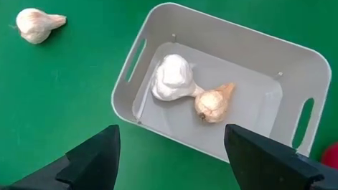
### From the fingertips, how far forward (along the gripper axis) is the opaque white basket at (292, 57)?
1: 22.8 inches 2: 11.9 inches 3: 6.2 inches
3

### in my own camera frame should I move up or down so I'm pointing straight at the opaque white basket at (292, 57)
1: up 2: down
1

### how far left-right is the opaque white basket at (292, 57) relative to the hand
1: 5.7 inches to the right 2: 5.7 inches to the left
1

